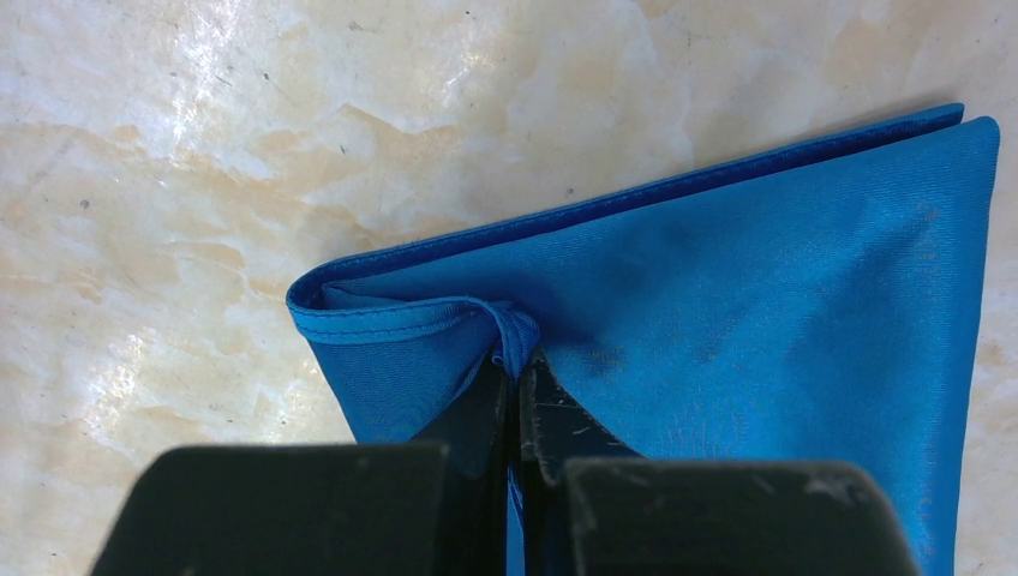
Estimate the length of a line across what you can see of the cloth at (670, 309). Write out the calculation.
Real size ≈ 18.4 cm
Opposite edges: (311, 270), (975, 342)
Apparent size = √((975 - 311)² + (342 - 270)²) = 668 px
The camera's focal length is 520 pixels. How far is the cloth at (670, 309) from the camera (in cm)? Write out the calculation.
Depth = focal length × real size / apparent size = 520 × 18.4 / 668 = 14.3 cm
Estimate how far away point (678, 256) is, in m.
0.134
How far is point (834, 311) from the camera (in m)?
0.140
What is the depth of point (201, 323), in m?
0.154
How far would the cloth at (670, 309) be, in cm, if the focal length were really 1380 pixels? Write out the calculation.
Depth = focal length × real size / apparent size = 1380 × 18.4 / 668 = 38.0 cm
